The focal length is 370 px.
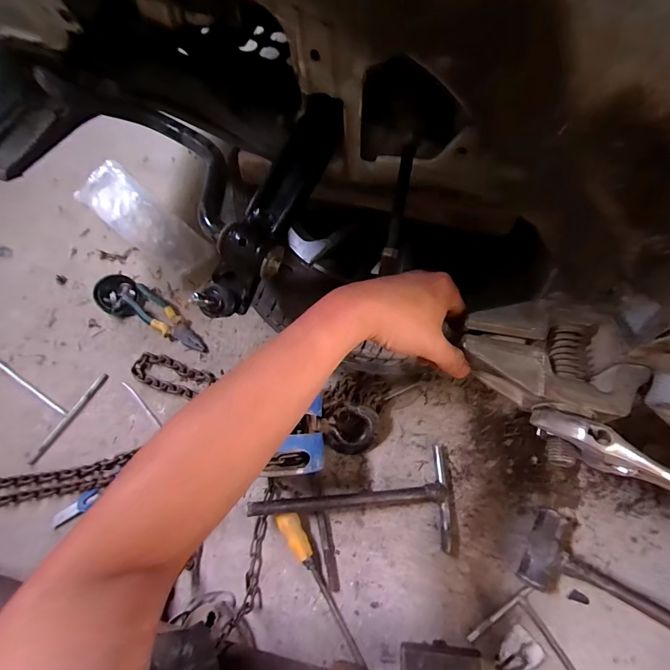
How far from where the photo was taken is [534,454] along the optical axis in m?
0.613

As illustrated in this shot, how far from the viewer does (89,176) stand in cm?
88.9

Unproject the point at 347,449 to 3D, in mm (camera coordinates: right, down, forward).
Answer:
(21, 190, 610)

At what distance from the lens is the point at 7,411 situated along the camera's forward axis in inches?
25.40

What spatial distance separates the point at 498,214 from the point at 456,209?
0.058 m

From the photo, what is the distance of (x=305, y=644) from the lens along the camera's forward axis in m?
0.539

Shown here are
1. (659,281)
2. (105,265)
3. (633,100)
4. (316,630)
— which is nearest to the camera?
(633,100)

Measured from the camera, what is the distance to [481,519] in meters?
0.589

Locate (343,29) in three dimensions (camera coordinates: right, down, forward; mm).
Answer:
(8, -286, 345)

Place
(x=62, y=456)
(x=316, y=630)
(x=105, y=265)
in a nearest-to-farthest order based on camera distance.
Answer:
1. (x=316, y=630)
2. (x=62, y=456)
3. (x=105, y=265)

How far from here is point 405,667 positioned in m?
0.509

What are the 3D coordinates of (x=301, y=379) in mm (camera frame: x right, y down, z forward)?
(-24, 31, 258)

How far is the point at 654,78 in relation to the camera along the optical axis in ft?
0.833

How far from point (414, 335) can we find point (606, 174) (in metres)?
0.217

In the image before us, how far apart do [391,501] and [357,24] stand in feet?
1.989

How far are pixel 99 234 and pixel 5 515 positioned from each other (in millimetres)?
592

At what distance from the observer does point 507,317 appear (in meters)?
0.319

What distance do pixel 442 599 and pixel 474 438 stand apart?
24.7cm

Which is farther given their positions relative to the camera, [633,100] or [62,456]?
[62,456]

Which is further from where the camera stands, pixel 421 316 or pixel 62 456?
pixel 62 456

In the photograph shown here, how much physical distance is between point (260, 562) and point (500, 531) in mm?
381

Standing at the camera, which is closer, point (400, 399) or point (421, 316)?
point (421, 316)

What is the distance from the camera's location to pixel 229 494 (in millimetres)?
247
